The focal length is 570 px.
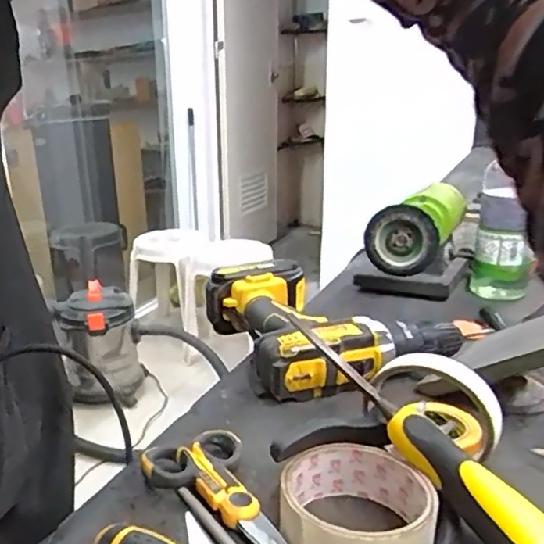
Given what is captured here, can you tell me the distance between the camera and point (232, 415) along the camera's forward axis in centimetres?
48.3

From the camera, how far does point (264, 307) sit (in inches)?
23.73

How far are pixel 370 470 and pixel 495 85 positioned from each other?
25.5 centimetres

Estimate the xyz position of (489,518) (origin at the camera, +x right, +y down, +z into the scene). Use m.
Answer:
(0.114, 0.134, 0.319)

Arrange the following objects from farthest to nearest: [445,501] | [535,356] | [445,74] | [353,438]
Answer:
[445,74] → [535,356] → [353,438] → [445,501]

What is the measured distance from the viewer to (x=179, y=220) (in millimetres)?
2869

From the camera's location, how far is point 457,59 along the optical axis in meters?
0.244

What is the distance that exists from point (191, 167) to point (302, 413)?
2.551m

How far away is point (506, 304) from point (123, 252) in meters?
2.206

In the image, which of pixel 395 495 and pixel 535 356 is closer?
pixel 395 495

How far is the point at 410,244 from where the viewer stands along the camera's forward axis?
0.683 meters

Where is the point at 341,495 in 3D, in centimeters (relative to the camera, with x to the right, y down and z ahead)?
(4.5, 15.0, 38.2)

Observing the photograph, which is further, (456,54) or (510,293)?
(510,293)

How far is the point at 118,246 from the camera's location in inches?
109.82

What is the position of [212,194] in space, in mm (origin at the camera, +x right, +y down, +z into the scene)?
(-323, -389, 2941)

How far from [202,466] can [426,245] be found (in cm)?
39.2

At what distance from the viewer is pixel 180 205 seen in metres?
2.884

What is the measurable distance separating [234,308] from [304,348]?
0.511 feet

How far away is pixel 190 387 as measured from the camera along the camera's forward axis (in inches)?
87.42

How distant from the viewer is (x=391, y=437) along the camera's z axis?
1.224ft

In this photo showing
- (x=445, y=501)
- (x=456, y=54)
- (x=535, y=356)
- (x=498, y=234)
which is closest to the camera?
(x=456, y=54)

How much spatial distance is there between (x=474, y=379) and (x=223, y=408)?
21.1 centimetres

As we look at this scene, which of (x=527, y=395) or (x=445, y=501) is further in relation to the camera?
(x=527, y=395)
